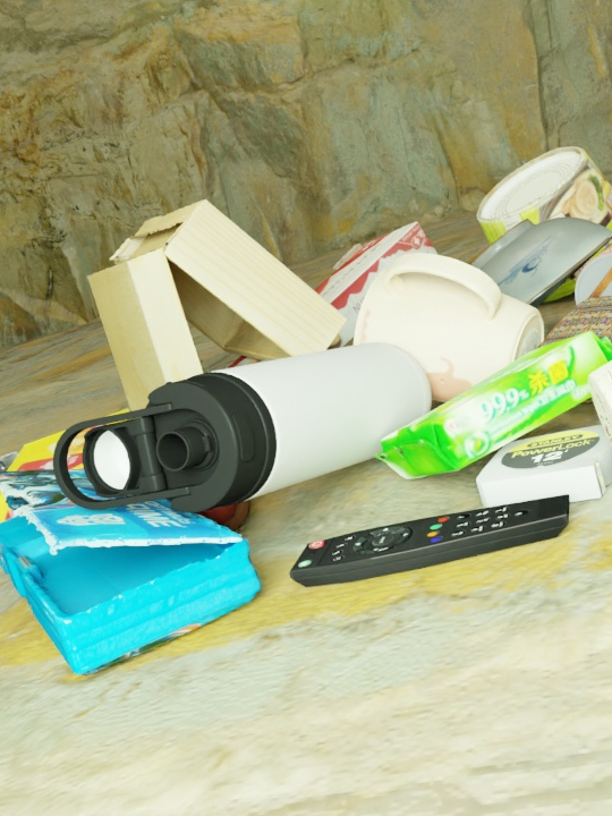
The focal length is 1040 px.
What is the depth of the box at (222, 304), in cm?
76.2
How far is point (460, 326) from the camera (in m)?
0.620
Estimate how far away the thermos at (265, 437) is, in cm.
56.1
